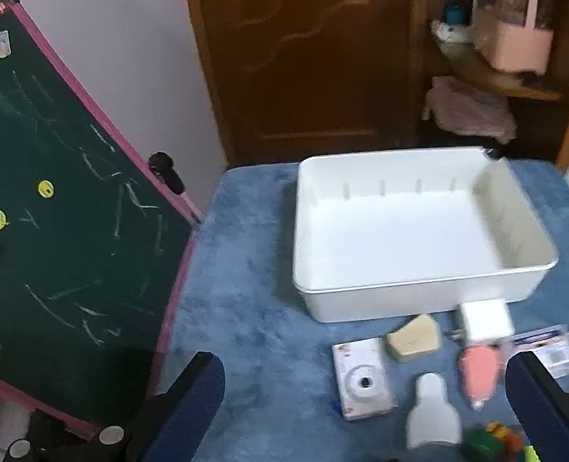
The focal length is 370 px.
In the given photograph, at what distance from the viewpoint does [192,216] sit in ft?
2.613

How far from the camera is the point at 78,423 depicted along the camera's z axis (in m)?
0.420

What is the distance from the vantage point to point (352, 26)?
4.028ft

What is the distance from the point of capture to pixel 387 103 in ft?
4.678

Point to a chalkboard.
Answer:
[29,225]

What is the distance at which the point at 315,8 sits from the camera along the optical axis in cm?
120.4

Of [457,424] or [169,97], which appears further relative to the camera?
[169,97]

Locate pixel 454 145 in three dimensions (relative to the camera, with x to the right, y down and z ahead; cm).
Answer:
(54.6, -29.0, 111.1)

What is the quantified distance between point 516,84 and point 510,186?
52.8 centimetres

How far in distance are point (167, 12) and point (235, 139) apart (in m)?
0.705

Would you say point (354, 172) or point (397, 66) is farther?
point (397, 66)

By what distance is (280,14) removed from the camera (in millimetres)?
1240

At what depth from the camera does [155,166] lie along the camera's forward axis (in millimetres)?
718

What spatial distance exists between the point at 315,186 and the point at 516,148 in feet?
2.881

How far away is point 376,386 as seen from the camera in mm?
354

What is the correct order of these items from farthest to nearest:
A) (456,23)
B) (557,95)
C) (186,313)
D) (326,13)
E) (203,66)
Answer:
1. (203,66)
2. (326,13)
3. (456,23)
4. (557,95)
5. (186,313)

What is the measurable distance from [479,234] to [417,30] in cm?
102.4

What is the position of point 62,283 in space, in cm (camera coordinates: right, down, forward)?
(-34.0, 7.0, 48.5)
